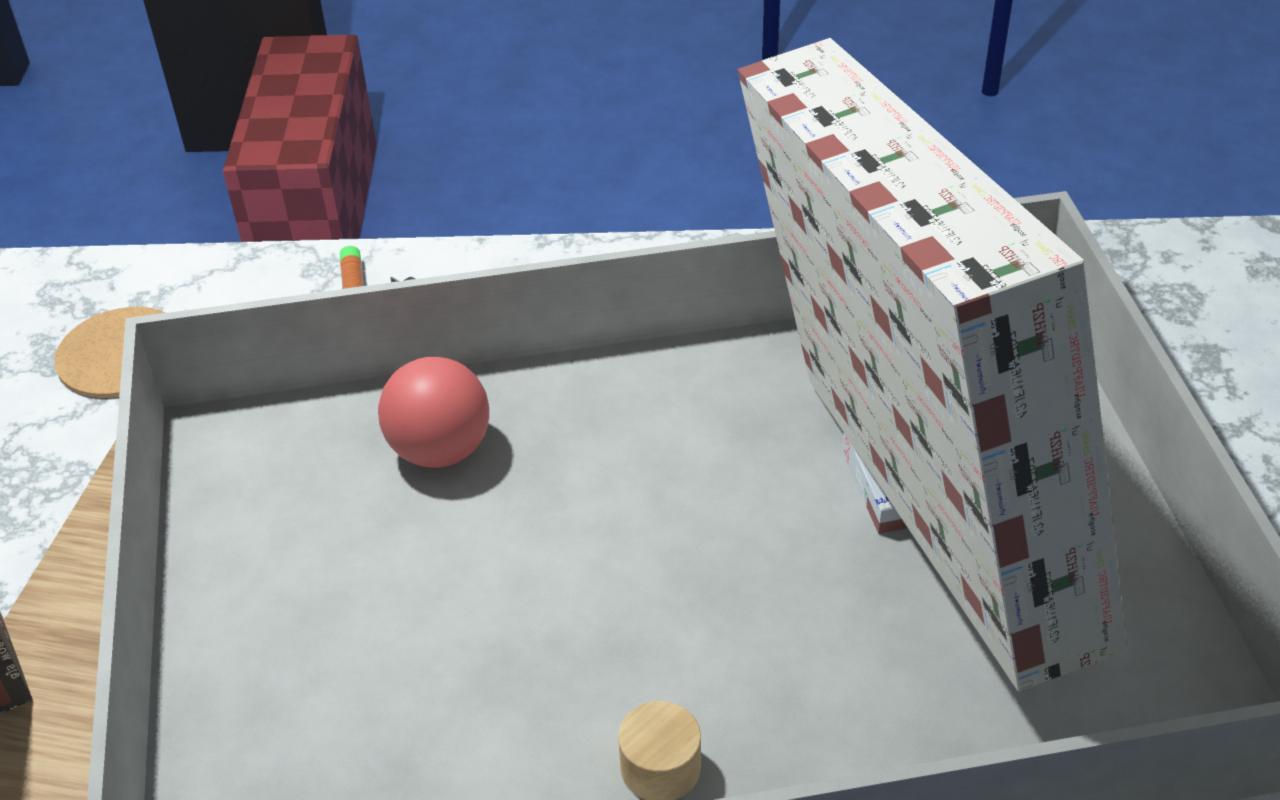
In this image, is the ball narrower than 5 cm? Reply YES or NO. NO
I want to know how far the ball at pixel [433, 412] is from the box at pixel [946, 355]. 35.8 cm
